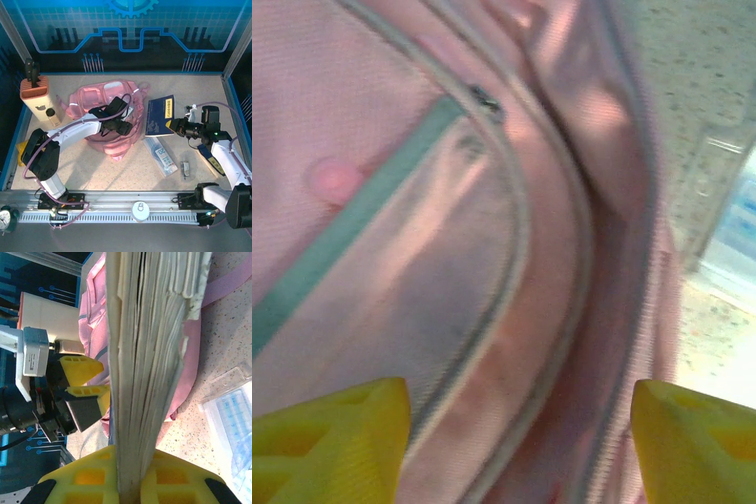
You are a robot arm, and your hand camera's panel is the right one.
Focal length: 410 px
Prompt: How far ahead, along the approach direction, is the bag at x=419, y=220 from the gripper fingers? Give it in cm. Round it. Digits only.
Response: 4

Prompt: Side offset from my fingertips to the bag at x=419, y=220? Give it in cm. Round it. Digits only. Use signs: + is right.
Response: -3

